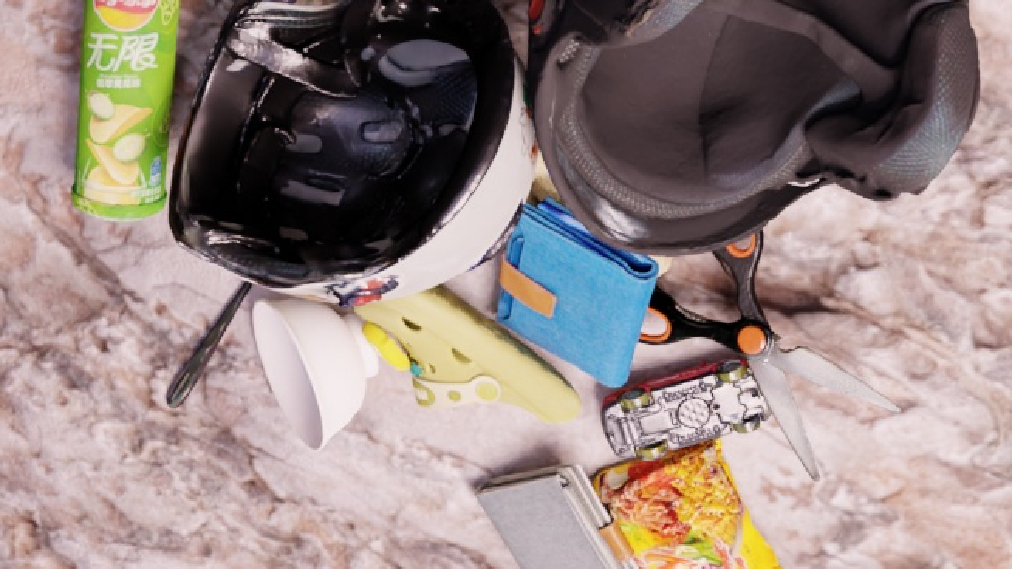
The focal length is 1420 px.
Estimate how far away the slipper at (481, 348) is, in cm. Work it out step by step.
Edge pixels: (386, 301), (554, 424)
Actual span parallel to the image plane ≈ 14.8 cm
Span in pixels = sqrt((554 - 386)^2 + (424 - 301)^2) = 208 px
Distance = focal length * actual span / span in pixels = 1420 * 14.8 / 208 = 101.0 cm
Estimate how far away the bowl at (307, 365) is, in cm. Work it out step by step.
Edge pixels: (313, 301), (314, 449)
Actual span parallel to the image plane ≈ 10.9 cm
Span in pixels = sqrt((314 - 313)^2 + (449 - 301)^2) = 148 px
Distance = focal length * actual span / span in pixels = 1420 * 10.9 / 148 = 104.6 cm
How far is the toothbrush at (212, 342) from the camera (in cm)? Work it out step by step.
Edge pixels: (248, 282), (168, 406)
Actual span parallel to the image plane ≈ 11.4 cm
Span in pixels = sqrt((248 - 168)^2 + (406 - 282)^2) = 148 px
Distance = focal length * actual span / span in pixels = 1420 * 11.4 / 148 = 109.4 cm
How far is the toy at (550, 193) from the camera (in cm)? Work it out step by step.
Edge pixels: (533, 169), (663, 275)
Actual span parallel to the image plane ≈ 11.5 cm
Span in pixels = sqrt((663 - 533)^2 + (275 - 169)^2) = 168 px
Distance = focal length * actual span / span in pixels = 1420 * 11.5 / 168 = 97.2 cm
